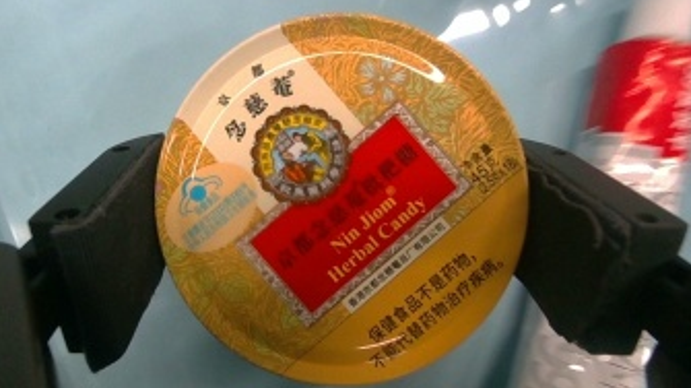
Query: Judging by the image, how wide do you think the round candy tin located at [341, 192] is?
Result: Probably around 0.063 metres.
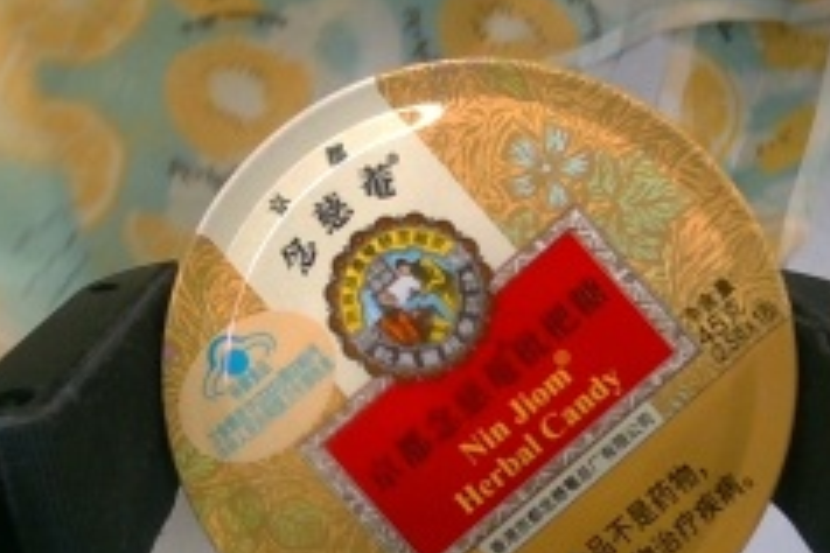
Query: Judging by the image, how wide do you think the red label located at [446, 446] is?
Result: Probably around 0.013 metres.
